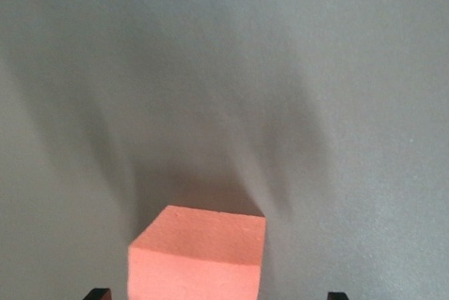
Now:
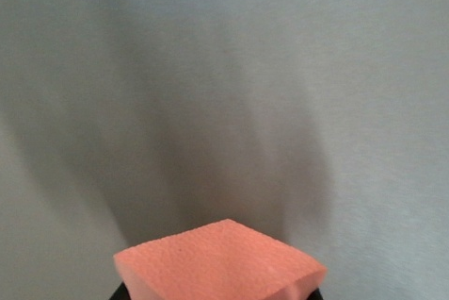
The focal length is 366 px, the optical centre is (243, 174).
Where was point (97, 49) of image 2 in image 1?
[94, 72]
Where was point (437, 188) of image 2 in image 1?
[369, 195]
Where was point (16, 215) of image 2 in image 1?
[22, 207]
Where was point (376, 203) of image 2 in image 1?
[320, 206]
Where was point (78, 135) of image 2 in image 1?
[76, 142]
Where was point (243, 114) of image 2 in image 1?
[212, 130]
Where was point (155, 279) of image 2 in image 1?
[133, 260]
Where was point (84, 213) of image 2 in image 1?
[79, 207]
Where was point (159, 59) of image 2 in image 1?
[145, 83]
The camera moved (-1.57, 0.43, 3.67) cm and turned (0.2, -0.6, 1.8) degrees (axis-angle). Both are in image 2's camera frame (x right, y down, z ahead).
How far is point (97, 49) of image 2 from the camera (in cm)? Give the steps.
Same point in image 1: (94, 72)
Lens distortion: small
Corrected for the turn = (94, 72) rotated by (-0.2, 0.6, -1.8) degrees = (95, 78)
Disparity in y = 78 - 49 = 29 px
Pixels from centre = 78 - 174 = -96 px
Depth = (focal length * move down - pixels from centre * move ahead) / disparity = (366 * 0.43 - (-96) * 3.67) / 29 = (157.38 - (-352.32)) / 29 = 509.7 / 29 = 17.6 cm
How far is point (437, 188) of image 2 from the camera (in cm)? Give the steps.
Same point in image 1: (369, 195)
Lens distortion: small
Corrected for the turn = (369, 195) rotated by (-0.2, 0.6, -1.8) degrees = (374, 192)
Disparity in x = 374 - 437 = -63 px
Pixels from centre = 374 - 243 = 131 px
Depth = (focal length * move right - pixels from centre * move ahead) / disparity = (366 * (-1.57) - 131 * 3.67) / (-63) = (-574.62 - 480.77) / (-63) = -1055.39 / (-63) = 16.8 cm
